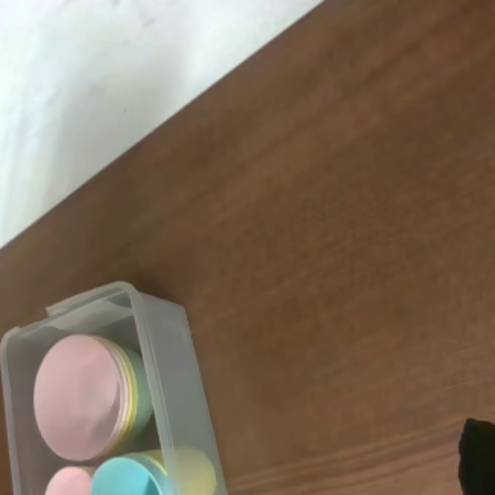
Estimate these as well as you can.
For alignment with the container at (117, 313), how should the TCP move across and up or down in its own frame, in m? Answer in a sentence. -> To line the gripper up with the container at (117, 313) in its own frame, it should move 0.085 m to the left and 0.175 m down.
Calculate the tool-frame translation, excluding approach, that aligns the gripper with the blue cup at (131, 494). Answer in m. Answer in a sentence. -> In the gripper frame, pointing the fingers straight at the blue cup at (131, 494) calls for a shift of 0.056 m to the left and 0.258 m down.
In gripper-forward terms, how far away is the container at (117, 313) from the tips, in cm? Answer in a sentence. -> The along-axis distance from the fingertips to the container at (117, 313) works out to 36.4 cm.
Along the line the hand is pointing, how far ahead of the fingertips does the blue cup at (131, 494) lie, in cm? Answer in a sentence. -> The approach-axis offset between the TCP and the blue cup at (131, 494) is 21.4 cm.
